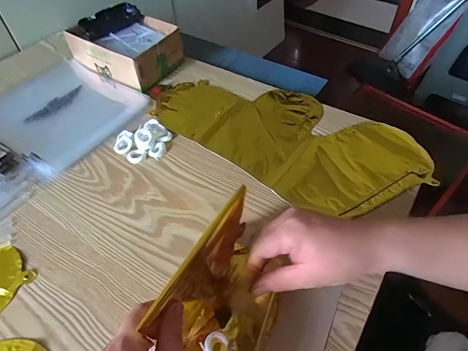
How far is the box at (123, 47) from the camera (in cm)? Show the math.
Edges: (78, 20), (175, 68)
True size: about 20.6 cm
Apparent size = sqrt((175 - 78)^2 + (68 - 20)^2) = 108 px
Focal length: about 330 px
Depth = focal length * true size / apparent size = 330 * 20.6 / 108 = 62.9 cm
